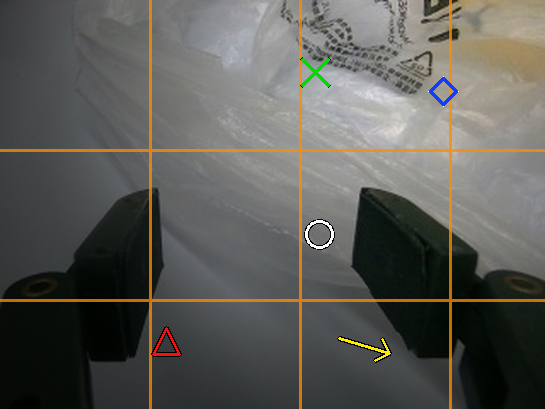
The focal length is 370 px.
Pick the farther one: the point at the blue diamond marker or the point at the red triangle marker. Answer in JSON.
{"result": "point at the blue diamond marker"}
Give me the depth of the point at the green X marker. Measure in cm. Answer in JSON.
{"result_cm": 20.1}
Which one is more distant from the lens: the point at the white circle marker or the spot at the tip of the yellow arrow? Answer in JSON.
{"result": "point at the white circle marker"}
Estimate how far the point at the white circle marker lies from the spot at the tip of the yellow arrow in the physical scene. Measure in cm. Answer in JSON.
{"result_cm": 5.3}
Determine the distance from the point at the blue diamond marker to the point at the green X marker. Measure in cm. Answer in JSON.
{"result_cm": 6.3}
